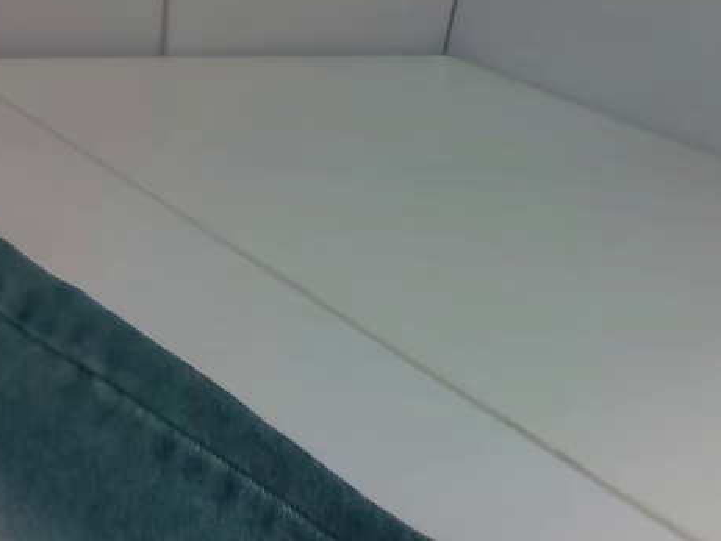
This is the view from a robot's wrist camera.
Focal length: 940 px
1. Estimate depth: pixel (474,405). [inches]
15.5 inches
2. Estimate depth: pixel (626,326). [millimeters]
503 millimeters
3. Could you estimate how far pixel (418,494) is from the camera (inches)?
13.0 inches
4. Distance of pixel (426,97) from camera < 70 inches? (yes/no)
Yes
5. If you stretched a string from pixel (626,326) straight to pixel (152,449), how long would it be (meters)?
0.285 meters
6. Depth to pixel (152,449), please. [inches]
12.3 inches
